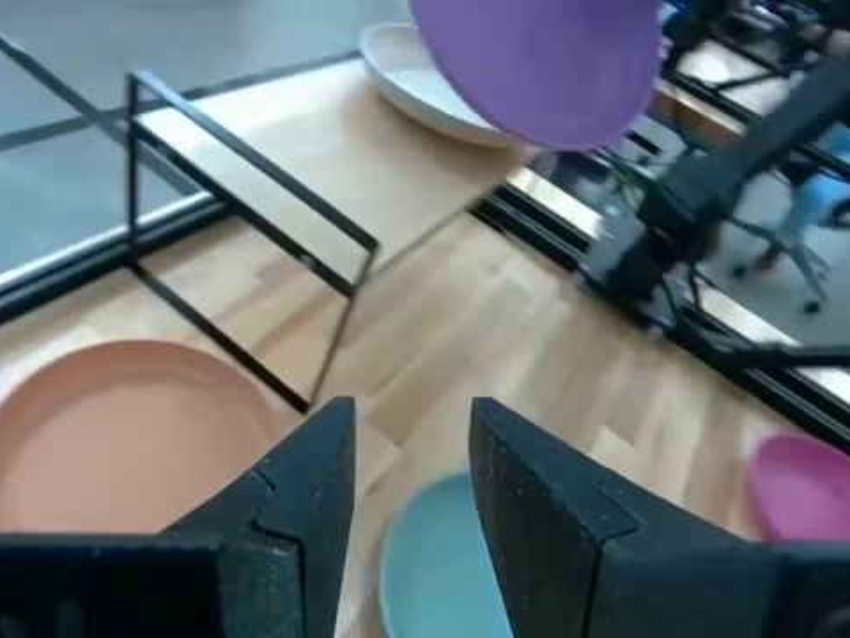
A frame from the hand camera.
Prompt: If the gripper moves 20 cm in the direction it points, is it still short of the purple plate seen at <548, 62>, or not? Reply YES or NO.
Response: YES

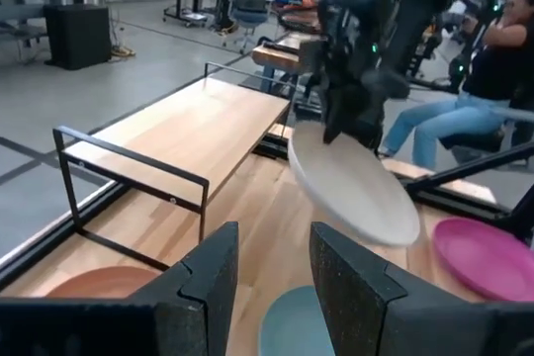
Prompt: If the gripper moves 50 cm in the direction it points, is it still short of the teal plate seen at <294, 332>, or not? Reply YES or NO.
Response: NO

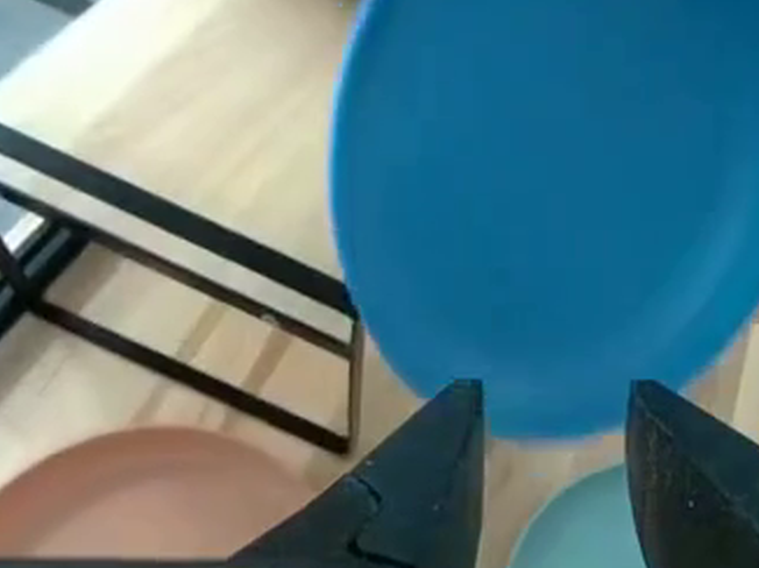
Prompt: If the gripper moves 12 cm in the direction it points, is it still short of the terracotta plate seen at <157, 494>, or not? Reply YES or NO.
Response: YES

